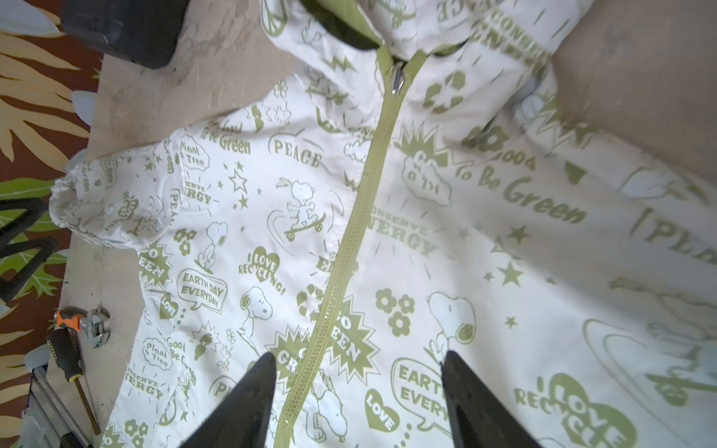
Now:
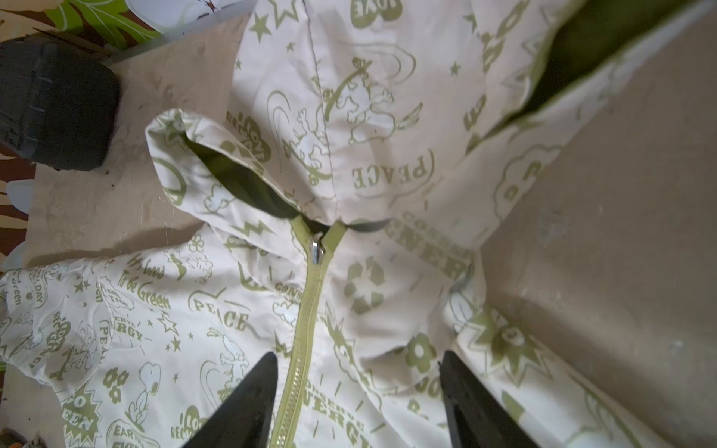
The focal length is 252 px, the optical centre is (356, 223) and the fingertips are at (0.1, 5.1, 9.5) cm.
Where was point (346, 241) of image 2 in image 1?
[426, 67]
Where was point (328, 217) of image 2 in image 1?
[407, 54]
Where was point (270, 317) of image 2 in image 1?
[340, 159]
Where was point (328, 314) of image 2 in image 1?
[404, 132]
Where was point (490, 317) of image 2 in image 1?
[560, 105]
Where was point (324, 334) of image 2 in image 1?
[394, 160]
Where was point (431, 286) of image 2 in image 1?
[511, 76]
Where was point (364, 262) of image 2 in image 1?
[443, 81]
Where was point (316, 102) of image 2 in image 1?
out of view
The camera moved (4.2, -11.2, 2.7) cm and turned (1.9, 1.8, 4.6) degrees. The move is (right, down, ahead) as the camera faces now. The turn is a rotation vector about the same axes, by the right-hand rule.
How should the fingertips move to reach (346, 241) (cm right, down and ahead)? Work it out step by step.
Same point in image 1: (426, 67)
Lens distortion: small
Corrected for the turn = (426, 67) rotated by (-1.9, -1.8, -4.6) degrees = (404, 75)
Shift in y = 75 - 241 = -166 px
Pixels from centre = 75 - 223 = -148 px
Depth = (focal length * move down - pixels from centre * move ahead) / shift = (252 * (-11.2) - (-148) * 2.7) / (-166) = (-2822.4 - (-399.6)) / (-166) = -2422.8 / (-166) = 14.6 cm
Right of the camera = (x - centre x) * depth / focal length = (346 - 356) * 14.6 / 252 = -0.6 cm
Down from the camera = (y - centre y) * depth / focal length = (241 - 223) * 14.6 / 252 = 1.0 cm
From the fingertips = (right, down, depth) - fingertips = (-0.6, 1.0, 14.6) - (0.1, 5.1, 9.5) = (-0.7, -4.1, 5.1) cm
If I closed now, would that point be between the fingertips? no
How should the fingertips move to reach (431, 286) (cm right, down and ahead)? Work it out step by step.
Same point in image 1: (511, 76)
Lens distortion: small
Corrected for the turn = (511, 76) rotated by (-1.9, -1.8, -4.6) degrees = (486, 78)
Shift in y = 78 - 286 = -208 px
Pixels from centre = 78 - 223 = -145 px
Depth = (focal length * move down - pixels from centre * move ahead) / shift = (252 * (-11.2) - (-145) * 2.7) / (-208) = (-2822.4 - (-391.5)) / (-208) = -2430.9 / (-208) = 11.7 cm
Right of the camera: about 3.5 cm
Down from the camera: about 2.7 cm
From the fingertips = (right, down, depth) - fingertips = (3.5, 2.7, 11.7) - (0.1, 5.1, 9.5) = (3.4, -2.4, 2.2) cm
If I closed now, would that point be between the fingertips? no
